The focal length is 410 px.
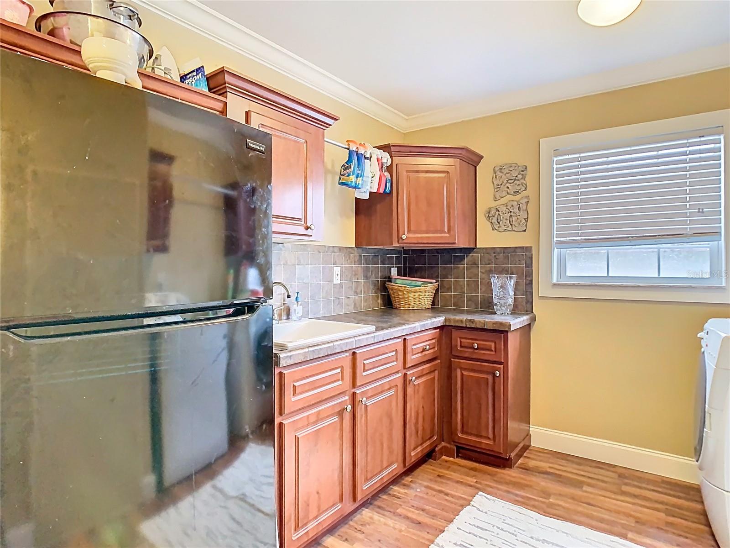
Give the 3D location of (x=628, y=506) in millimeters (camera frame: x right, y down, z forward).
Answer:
(1372, 1206, 2150)

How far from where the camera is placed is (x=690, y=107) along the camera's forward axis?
7.89 ft

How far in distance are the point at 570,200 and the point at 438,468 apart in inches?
76.7

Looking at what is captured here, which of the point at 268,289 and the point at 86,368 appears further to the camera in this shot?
the point at 268,289

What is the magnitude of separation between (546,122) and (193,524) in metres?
2.99

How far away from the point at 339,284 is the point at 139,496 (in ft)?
6.42

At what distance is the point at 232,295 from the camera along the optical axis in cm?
119

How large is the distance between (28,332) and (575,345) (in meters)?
2.86

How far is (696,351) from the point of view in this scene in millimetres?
2395

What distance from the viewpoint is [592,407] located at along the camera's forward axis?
8.89ft

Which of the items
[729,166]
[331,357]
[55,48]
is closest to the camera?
[55,48]

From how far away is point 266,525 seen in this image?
1.29 meters

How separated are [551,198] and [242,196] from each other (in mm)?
2316

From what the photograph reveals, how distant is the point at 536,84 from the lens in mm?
2787

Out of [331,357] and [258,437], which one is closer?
[258,437]

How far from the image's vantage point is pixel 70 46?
1.21 meters

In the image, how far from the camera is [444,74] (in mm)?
2607

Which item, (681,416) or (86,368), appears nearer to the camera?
(86,368)

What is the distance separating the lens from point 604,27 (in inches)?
82.0

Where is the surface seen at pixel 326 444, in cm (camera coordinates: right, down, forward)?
(-17, 74, 180)

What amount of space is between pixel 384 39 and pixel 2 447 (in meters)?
2.26

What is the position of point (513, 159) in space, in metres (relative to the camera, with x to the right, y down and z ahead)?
(1.07, -0.82, 2.98)

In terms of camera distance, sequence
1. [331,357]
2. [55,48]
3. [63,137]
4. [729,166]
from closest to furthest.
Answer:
[63,137], [55,48], [331,357], [729,166]
